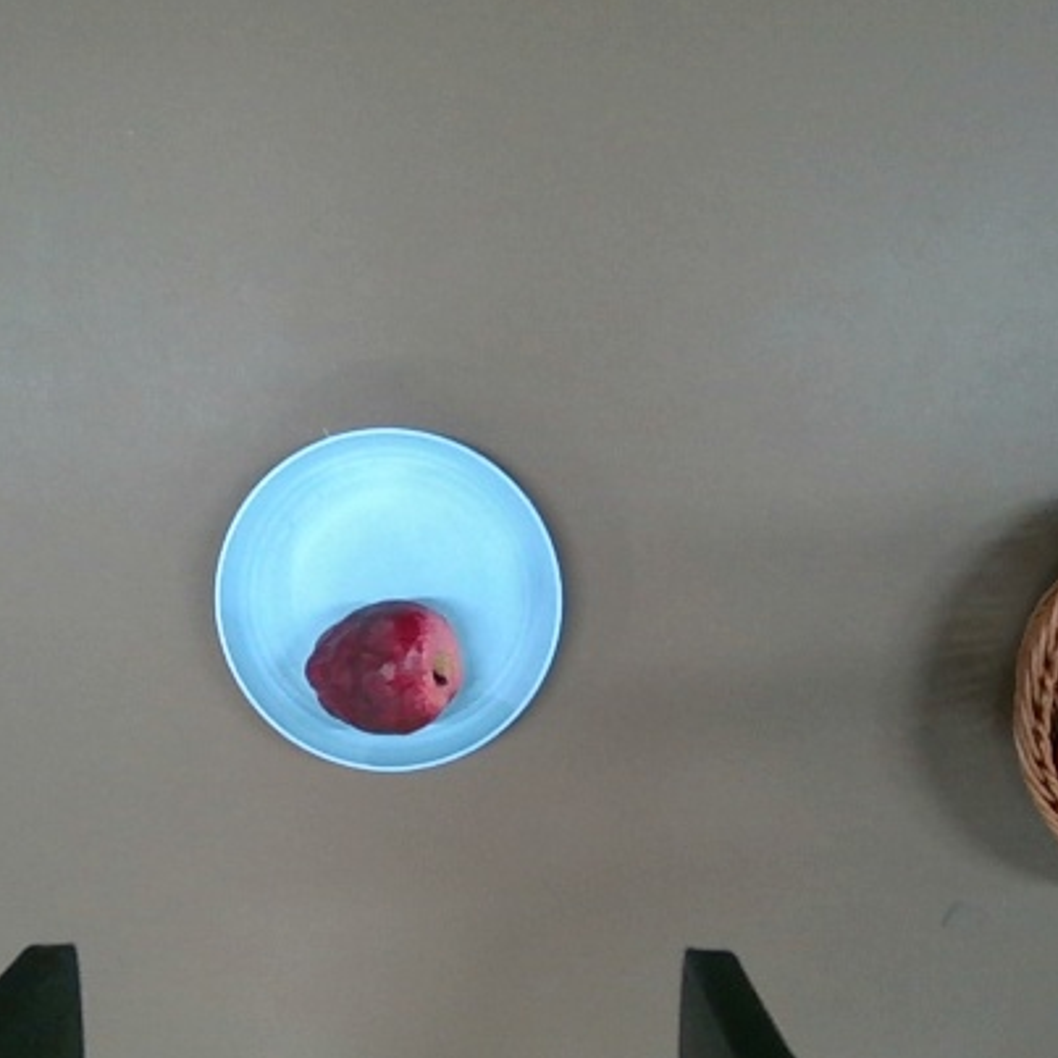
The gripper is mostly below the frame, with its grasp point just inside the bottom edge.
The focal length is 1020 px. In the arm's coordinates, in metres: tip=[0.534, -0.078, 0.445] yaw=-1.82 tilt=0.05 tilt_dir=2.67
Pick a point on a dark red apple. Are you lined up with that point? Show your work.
Dark red apple: pixel (387, 668)
Spot straight below the gripper: (434, 637)
Offset right in the picture ≈ -0.026 m
Offset up in the picture ≈ -0.015 m
Picture right, in the arm's axes = (cos(yaw), sin(yaw)) = (cos(-1.82), sin(-1.82)) = (-0.247, -0.969)
Picture up, in the arm's axes = (-sin(yaw), cos(yaw)) = (0.969, -0.247)
Move = offset right × picture right + offset up × picture up = -0.026 × (-0.247, -0.969) + (-0.015) × (0.969, -0.247) = (-0.008, 0.029) m
Target = tip + move = (0.534, -0.078) + (-0.008, 0.029) = (0.526, -0.049) m
Distance to move = √((-0.008)² + 0.029²) = 0.030 m
Lined up (within 0.02 m)? 0.030 ≥ 0.02, so no
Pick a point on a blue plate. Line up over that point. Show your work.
Blue plate: pixel (374, 515)
Spot straight below the gripper: (434, 637)
Offset right in the picture ≈ -0.034 m
Offset up in the picture ≈ 0.066 m
Picture right, in the arm's axes = (cos(yaw), sin(yaw)) = (cos(-1.82), sin(-1.82)) = (-0.247, -0.969)
Picture up, in the arm's axes = (-sin(yaw), cos(yaw)) = (0.969, -0.247)
Move = offset right × picture right + offset up × picture up = -0.034 × (-0.247, -0.969) + 0.066 × (0.969, -0.247) = (0.072, 0.017) m
Target = tip + move = (0.534, -0.078) + (0.072, 0.017) = (0.606, -0.061) m
Distance to move = √(0.072² + 0.017²) = 0.074 m
Lined up to begin with (within 0.02 m)? 0.074 ≥ 0.02, so no
